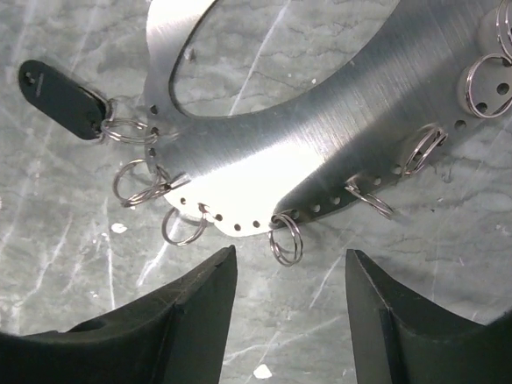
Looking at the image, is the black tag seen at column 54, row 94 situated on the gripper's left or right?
left
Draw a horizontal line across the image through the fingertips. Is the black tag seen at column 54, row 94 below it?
no
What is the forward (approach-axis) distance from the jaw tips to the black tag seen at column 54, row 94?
7.3 cm
